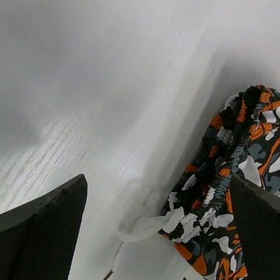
- distance camera to the waistband at (x=234, y=147): 23.0 centimetres.
- the drawstring at (x=145, y=227) distance from viewpoint: 25.0 centimetres.
- point (x=52, y=63) depth from viewpoint: 16.3 centimetres.
- camera-to-point (x=47, y=68) distance: 16.2 centimetres.
- point (x=246, y=141) vs point (x=65, y=207) nearer: Point (x=65, y=207).
- distance point (x=246, y=141) to the drawstring at (x=145, y=227): 12.1 centimetres.
- point (x=2, y=245)/point (x=219, y=120) closer to camera: Point (x=2, y=245).
